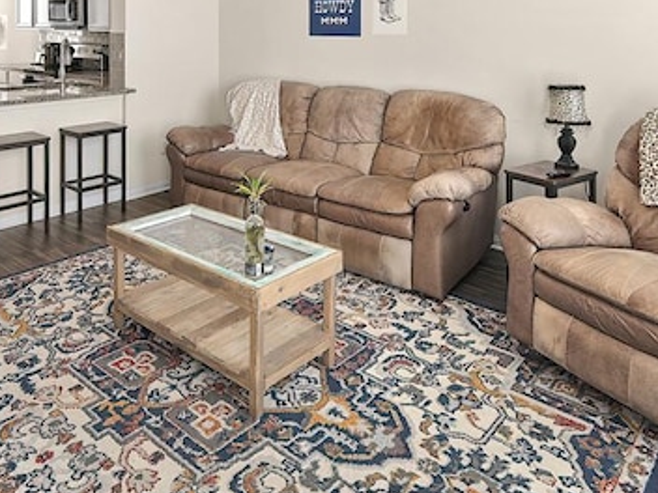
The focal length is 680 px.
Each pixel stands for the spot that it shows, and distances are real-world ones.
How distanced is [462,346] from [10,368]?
2021 millimetres

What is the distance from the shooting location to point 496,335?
3400 mm

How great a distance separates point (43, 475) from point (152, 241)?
1113 mm

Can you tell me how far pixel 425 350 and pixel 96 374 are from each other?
147 centimetres

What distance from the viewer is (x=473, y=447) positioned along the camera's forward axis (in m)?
2.49

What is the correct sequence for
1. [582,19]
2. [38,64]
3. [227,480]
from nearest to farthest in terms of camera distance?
[227,480]
[582,19]
[38,64]

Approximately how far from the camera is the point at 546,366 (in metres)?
3.10

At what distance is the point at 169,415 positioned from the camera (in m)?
2.58

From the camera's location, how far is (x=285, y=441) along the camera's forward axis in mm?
2461

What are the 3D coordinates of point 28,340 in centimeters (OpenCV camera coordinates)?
(-139, 44, 311)

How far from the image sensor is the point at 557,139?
13.7 feet

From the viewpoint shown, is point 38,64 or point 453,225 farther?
point 38,64

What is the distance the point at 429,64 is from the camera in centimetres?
483

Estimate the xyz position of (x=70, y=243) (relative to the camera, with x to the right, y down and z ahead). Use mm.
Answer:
(-1744, -20, 4503)

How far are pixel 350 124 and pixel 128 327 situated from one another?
92.2 inches

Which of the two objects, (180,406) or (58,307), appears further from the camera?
(58,307)

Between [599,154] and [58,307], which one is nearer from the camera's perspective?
[58,307]

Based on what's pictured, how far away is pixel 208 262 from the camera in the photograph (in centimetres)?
280

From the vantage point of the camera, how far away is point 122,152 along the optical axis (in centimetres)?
535

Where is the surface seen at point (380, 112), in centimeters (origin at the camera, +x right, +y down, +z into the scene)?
(35, -94, 481)

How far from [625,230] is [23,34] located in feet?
26.7

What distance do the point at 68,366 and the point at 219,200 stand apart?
2.17m

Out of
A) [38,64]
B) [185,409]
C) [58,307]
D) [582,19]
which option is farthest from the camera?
[38,64]
